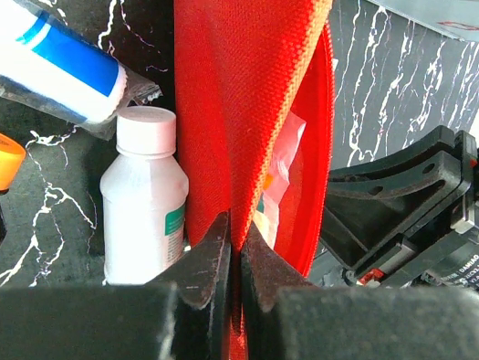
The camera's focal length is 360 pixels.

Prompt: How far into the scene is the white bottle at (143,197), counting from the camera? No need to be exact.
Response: 7 in

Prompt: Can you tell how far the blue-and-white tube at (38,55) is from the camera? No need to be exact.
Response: 5 in

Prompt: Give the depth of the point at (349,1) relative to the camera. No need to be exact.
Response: 11 in

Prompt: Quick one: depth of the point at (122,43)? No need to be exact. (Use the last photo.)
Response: 7 in

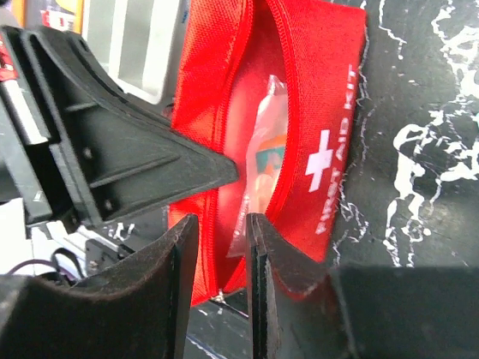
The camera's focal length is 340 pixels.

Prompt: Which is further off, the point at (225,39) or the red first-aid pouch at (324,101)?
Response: the red first-aid pouch at (324,101)

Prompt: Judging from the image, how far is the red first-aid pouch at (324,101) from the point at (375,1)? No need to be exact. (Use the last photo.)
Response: 4 in

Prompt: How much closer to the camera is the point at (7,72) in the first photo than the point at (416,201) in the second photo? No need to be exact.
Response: 4 in

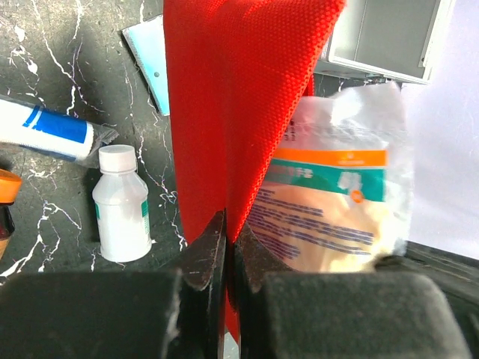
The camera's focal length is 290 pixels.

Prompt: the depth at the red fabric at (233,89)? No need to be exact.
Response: 4 in

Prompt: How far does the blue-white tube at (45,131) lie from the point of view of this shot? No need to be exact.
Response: 8 in

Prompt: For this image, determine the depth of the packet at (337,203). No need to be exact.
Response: 5 in

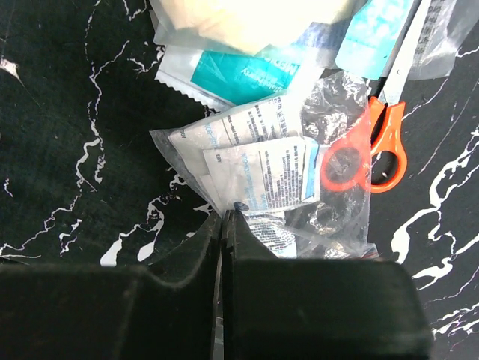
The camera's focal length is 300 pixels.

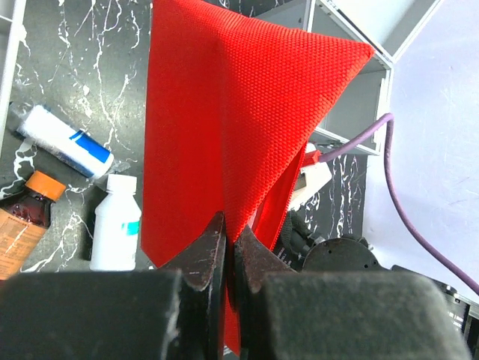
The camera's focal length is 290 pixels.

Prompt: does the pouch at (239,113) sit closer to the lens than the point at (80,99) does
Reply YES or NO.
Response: YES

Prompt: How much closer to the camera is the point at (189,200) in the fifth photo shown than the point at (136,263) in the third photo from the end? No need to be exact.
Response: 6 in

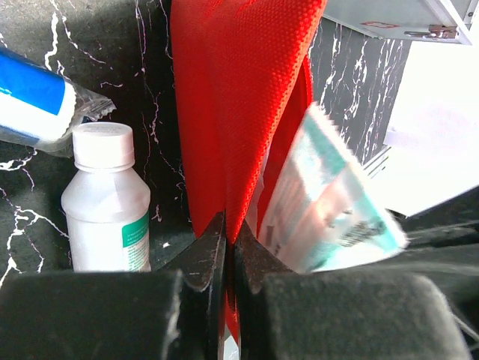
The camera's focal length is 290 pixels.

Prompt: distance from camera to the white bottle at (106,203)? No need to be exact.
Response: 6 in

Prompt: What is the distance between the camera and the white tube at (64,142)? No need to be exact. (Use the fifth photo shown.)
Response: 10 in

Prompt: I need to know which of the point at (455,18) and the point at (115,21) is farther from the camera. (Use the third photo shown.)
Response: the point at (455,18)

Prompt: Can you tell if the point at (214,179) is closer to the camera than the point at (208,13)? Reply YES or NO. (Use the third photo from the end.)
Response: NO

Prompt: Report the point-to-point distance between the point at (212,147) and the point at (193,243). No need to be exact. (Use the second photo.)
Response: 3 in

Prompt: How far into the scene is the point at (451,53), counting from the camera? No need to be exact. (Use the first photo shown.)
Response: 17 in

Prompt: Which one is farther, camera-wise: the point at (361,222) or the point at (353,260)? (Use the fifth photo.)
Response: the point at (361,222)

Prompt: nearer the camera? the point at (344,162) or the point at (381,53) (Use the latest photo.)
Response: the point at (344,162)

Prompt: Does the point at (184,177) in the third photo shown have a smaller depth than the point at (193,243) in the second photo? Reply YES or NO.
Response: NO

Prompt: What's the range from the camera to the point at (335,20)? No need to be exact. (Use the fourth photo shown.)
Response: 4 in

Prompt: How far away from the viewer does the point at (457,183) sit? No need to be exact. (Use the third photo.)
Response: 25 in

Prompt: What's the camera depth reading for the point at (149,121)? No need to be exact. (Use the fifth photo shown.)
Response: 7 in

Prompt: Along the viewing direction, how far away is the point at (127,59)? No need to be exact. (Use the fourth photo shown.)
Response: 4 in

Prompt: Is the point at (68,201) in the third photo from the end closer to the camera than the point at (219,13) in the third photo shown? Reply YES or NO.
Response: NO

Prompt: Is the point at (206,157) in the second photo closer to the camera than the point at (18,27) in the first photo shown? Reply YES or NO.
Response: NO

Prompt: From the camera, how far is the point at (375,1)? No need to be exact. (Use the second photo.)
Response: 9 in

